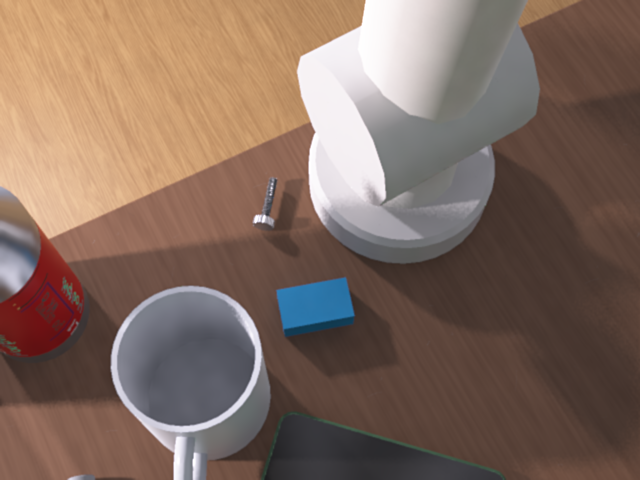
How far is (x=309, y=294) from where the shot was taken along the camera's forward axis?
549mm

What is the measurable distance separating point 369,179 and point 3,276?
20.0cm

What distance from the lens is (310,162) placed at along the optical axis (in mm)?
570

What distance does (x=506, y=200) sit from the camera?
59.5 centimetres

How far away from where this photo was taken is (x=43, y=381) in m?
0.544

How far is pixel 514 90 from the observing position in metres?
0.464

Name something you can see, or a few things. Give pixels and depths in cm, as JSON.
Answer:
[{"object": "block", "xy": [315, 307], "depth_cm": 54.6}]

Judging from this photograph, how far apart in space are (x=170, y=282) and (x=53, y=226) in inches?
29.11

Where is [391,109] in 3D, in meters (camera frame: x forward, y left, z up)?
(0.441, -0.037, 0.067)

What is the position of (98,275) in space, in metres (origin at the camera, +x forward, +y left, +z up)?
(0.572, 0.148, -0.024)

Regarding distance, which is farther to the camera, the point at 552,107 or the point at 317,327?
the point at 552,107

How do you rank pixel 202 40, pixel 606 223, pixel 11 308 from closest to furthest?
pixel 11 308, pixel 606 223, pixel 202 40

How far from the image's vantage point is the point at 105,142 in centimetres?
130.4

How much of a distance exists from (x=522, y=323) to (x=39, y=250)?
30.5 cm

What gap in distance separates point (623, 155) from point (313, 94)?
251 millimetres

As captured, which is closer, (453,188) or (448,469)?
(448,469)

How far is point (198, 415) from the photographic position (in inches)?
20.95

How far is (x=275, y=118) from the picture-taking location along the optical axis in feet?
4.334
